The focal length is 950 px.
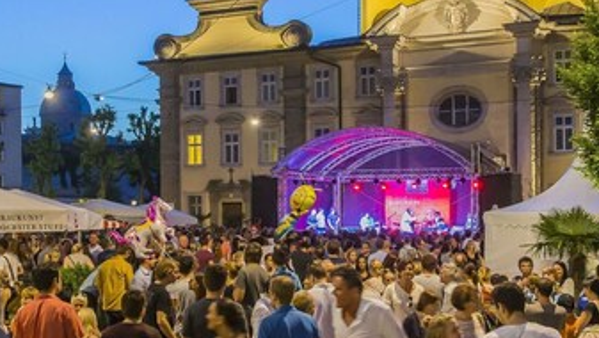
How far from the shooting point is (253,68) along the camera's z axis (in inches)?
1828

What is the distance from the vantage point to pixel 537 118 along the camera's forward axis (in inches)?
1577

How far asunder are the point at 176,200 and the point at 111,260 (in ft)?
114

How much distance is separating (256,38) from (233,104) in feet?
11.3

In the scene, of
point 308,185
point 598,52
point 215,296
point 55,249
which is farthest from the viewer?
point 308,185

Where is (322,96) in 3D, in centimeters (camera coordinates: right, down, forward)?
(110, -343, 4514)

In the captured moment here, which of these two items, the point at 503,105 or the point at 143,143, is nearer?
the point at 503,105

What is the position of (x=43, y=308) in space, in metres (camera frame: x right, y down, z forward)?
(-2.12, 1.16, 7.82)

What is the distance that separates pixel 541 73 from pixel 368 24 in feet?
38.4

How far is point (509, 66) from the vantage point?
40.1 metres

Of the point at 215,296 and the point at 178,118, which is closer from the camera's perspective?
the point at 215,296

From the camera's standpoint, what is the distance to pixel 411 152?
4205cm

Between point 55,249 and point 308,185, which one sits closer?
point 55,249

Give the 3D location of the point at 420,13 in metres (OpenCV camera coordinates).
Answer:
(5.27, -6.79, 41.40)

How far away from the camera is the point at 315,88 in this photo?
45359 millimetres

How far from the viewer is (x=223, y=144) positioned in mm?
47097

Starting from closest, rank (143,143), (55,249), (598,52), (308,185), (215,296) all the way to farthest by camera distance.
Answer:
(215,296), (598,52), (55,249), (308,185), (143,143)

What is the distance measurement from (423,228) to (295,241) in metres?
17.4

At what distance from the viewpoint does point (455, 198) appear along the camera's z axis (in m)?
40.2

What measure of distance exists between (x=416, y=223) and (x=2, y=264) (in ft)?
87.8

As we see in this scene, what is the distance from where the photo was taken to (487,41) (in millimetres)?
40392

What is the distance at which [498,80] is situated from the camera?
132ft

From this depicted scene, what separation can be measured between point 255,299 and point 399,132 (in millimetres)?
25786
